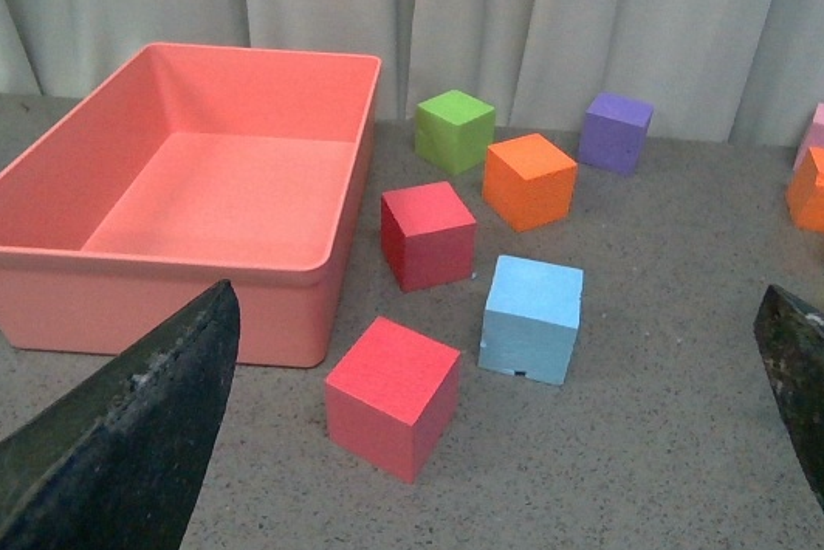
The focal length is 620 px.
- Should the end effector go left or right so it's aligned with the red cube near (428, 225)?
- Left
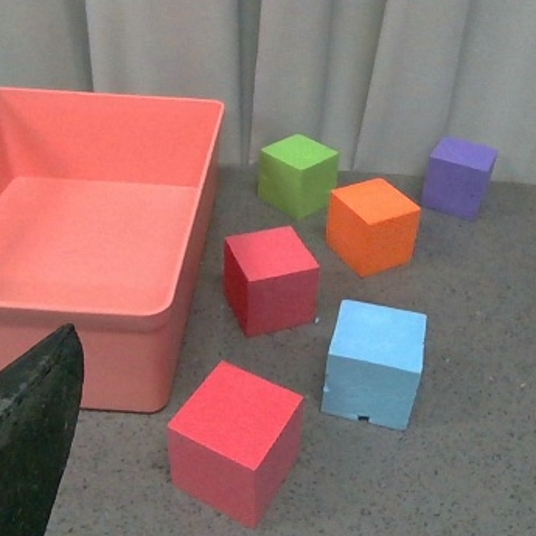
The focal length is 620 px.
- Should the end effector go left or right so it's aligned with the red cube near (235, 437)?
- Left
